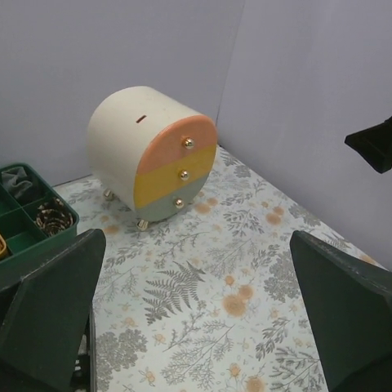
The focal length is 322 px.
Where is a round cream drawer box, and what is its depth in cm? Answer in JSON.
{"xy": [154, 150], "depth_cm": 55.6}
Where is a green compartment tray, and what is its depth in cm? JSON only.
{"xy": [26, 237], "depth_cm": 62.6}
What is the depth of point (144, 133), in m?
0.564
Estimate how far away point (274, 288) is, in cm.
65.0
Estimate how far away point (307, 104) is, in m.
0.801
